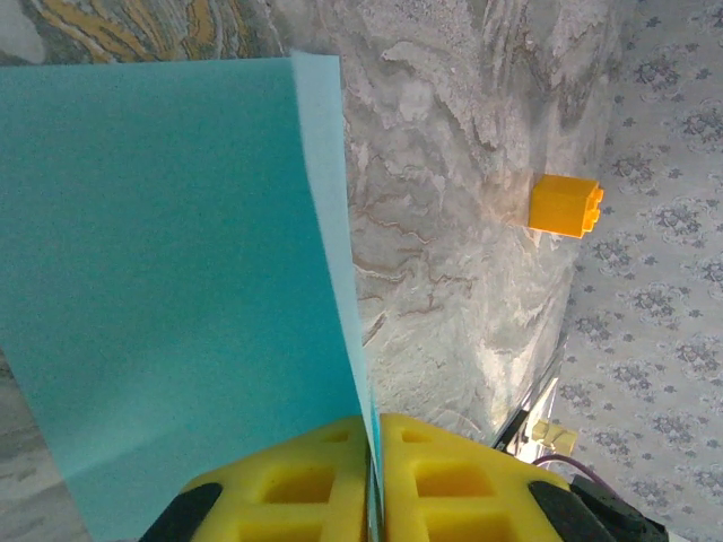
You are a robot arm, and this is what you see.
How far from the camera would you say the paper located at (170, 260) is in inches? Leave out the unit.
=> 3.8
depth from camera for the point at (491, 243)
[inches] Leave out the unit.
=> 11.0
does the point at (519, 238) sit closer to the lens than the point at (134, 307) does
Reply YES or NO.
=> NO
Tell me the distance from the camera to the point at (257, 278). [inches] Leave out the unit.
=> 4.7
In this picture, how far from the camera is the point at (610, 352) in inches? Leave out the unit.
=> 25.6
